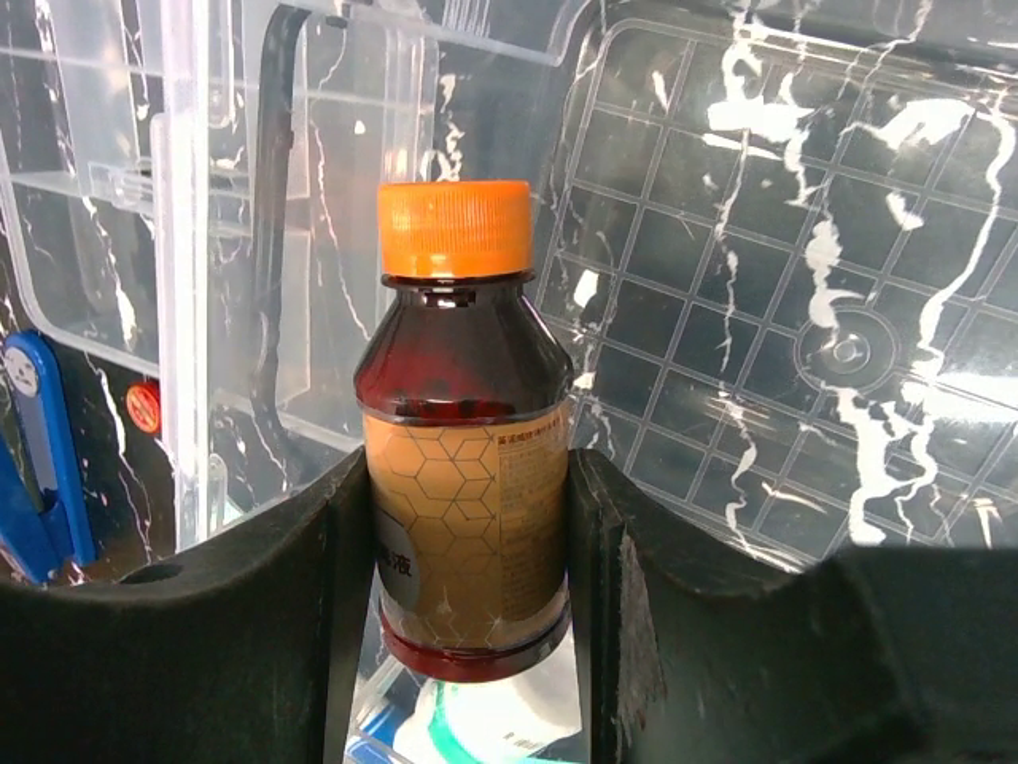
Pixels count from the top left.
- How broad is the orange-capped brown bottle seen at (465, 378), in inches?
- That'd be about 1.6 in.
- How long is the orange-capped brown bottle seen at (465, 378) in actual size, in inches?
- I make the orange-capped brown bottle seen at (465, 378) about 3.8 in.
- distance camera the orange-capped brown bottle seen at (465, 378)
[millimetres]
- Close to 111 mm.
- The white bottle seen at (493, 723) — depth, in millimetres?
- About 217 mm.
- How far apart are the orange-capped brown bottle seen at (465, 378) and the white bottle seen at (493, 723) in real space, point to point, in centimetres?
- Estimated: 15.9 cm.
